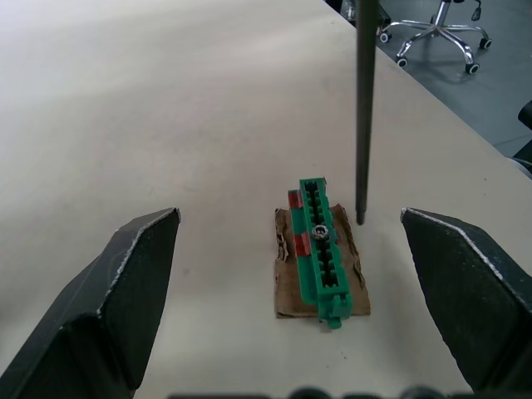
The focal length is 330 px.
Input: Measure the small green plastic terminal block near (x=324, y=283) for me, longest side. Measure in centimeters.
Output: ~4.9 cm
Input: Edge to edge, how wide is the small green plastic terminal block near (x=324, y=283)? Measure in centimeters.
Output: ~1.3 cm
